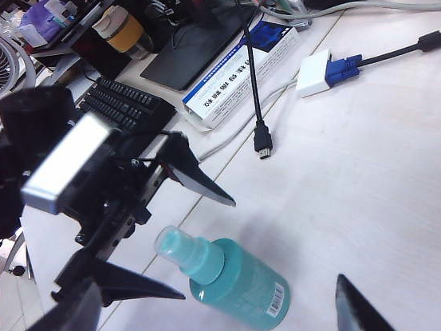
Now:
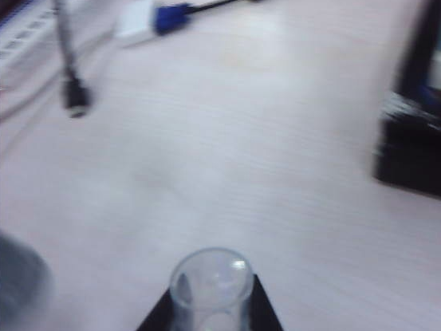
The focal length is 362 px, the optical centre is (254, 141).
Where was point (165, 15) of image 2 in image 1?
[339, 68]
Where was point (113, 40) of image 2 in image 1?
[294, 91]
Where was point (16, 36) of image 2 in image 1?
[220, 86]
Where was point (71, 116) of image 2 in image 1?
[260, 157]
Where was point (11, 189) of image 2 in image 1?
[217, 214]
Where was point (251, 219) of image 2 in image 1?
[419, 280]
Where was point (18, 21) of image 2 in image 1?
[222, 75]
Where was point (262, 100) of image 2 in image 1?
[434, 157]
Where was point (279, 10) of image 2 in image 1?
out of view
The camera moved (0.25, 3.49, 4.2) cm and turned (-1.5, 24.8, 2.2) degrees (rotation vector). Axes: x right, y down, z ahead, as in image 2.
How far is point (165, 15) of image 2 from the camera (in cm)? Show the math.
Same point in image 1: (339, 68)
Lens distortion: small
Without the rotation = (339, 68) rotated by (1.5, -24.8, -2.2) degrees = (177, 58)
Disparity in y = 58 - 15 = 43 px
Pixels from centre = 58 - 141 = -83 px
Depth = (focal length * move down - pixels from centre * move ahead) / disparity = (362 * 3.49 - (-83) * 4.2) / 43 = (1263.38 - (-348.6)) / 43 = 1611.98 / 43 = 37.5 cm
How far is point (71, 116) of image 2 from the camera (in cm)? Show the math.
Same point in image 1: (260, 157)
Lens distortion: small
Without the rotation = (260, 157) rotated by (1.5, -24.8, -2.2) degrees = (95, 151)
Disparity in y = 151 - 116 = 35 px
Pixels from centre = 151 - 141 = 10 px
Depth = (focal length * move down - pixels from centre * move ahead) / disparity = (362 * 3.49 - 10 * 4.2) / 35 = (1263.38 - 42) / 35 = 1221.38 / 35 = 34.9 cm
